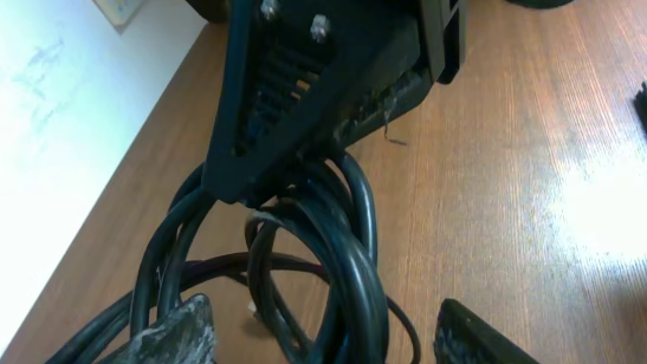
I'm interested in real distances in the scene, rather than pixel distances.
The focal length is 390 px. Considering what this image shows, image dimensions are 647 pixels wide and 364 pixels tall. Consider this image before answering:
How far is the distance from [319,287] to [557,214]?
25.3 cm

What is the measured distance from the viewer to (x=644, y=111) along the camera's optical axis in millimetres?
415

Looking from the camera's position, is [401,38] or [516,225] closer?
[401,38]

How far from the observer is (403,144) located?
1.607 ft

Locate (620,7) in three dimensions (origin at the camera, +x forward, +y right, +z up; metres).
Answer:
(0.523, 0.417, 0.245)

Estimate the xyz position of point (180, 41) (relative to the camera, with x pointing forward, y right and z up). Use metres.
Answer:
(0.795, -0.295, 0.289)

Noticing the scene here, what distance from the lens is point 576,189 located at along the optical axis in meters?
0.386

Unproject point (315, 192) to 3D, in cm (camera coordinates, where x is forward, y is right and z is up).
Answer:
(11.8, -0.2, -0.3)

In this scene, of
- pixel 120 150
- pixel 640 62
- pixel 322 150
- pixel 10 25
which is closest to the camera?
pixel 322 150

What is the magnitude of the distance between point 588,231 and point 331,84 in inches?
14.24

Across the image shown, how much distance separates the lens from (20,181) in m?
0.507

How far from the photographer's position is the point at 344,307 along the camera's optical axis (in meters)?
0.097

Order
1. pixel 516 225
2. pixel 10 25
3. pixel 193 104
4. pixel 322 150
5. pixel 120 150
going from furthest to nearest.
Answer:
pixel 193 104, pixel 120 150, pixel 10 25, pixel 516 225, pixel 322 150

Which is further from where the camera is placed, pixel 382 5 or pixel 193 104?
pixel 193 104

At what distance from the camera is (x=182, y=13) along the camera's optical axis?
2.645 feet

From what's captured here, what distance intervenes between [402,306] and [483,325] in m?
0.309

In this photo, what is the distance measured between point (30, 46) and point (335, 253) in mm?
616

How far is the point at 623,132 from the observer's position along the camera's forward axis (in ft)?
1.336

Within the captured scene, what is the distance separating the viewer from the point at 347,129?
0.415 feet

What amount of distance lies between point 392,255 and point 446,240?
5.8 cm

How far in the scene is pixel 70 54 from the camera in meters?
0.576

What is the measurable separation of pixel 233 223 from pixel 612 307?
40.5 centimetres

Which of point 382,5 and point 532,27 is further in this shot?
point 532,27
